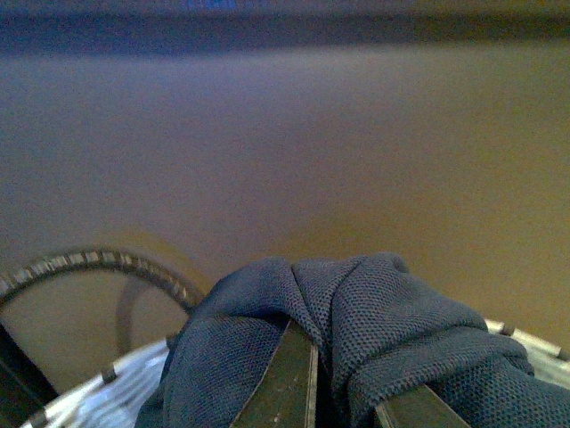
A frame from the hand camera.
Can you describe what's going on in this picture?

A crumpled dark blue cloth is bunched up at the bottom of the view, around the gripper. Behind it are a pale item with dark marks and a curved, ribbed dark piece on the left. The background is a plain, blurry surface that shifts from bluish grey to brown.

Which is more close to camera, the spot at [99, 260] or pixel [89, 139]?

pixel [89, 139]

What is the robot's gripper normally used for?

It is normally used for grasping and holding things.

Which is farther away in this picture, the clothes at [392, 312] or pixel [116, 160]?

pixel [116, 160]

Depth of pixel [404, 292] from the viewer? Answer in mm. Number only.

90

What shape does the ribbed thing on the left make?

It bends in a curved arch.

Do you think pixel [289, 290] or pixel [69, 219] is closer to the camera?

pixel [289, 290]

